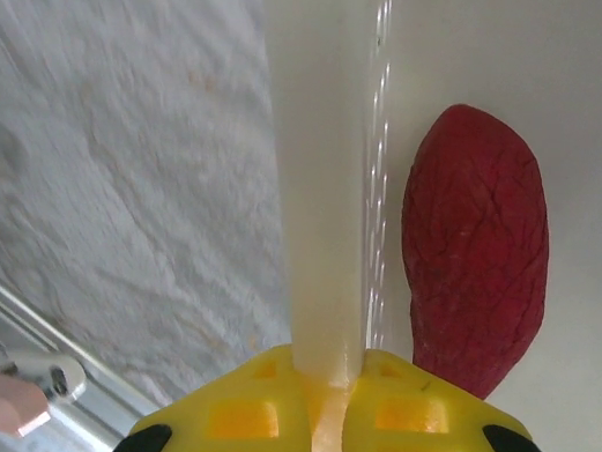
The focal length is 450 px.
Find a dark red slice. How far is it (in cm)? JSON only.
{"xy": [475, 227], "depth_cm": 13.2}
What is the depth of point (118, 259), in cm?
21.9
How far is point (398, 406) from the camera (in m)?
0.07
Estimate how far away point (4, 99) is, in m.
0.19
